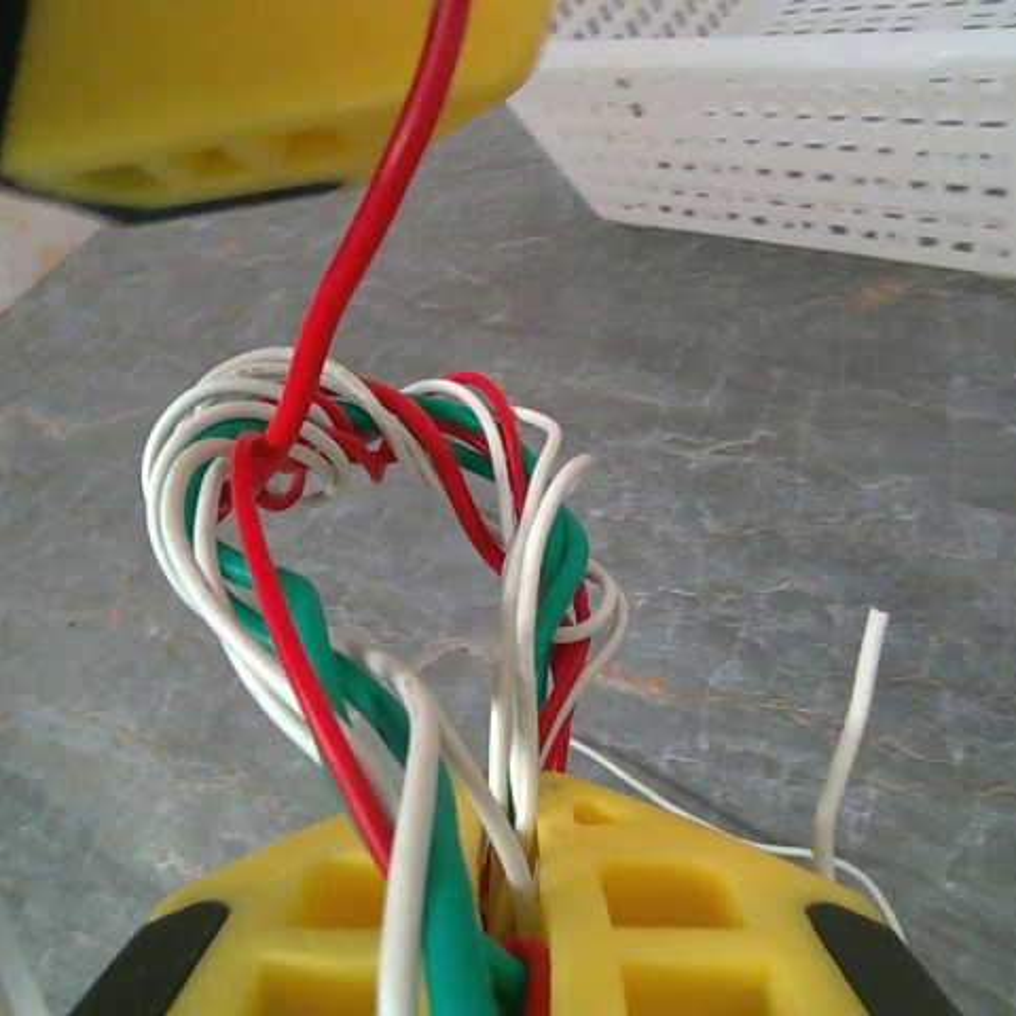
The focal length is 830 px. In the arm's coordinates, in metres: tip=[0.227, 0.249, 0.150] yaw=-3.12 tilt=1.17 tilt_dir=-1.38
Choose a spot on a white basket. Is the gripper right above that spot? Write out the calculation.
White basket: pixel (926, 132)
Where the gripper would land: (517, 812)
Error right in the image ≈ 0.099 m
Error up in the image ≈ 0.193 m
Image right, in the arm's axes = (cos(yaw), sin(yaw)) = (cos(-3.12), sin(-3.12)) = (-1.000, -0.022)
Image up, in the arm's axes = (-sin(yaw), cos(yaw)) = (0.022, -1.000)
Move = error right · image right + error up · image up = 0.099 · (-1.000, -0.022) + 0.193 · (0.022, -1.000) = (-0.095, -0.195) m
New position = tip + move = (0.227, 0.249) + (-0.095, -0.195) = (0.132, 0.054) m
Length of the move = √((-0.095)² + (-0.195)²) = 0.217 m
Lined up (within 0.02 m)? 0.217 ≥ 0.02, so no
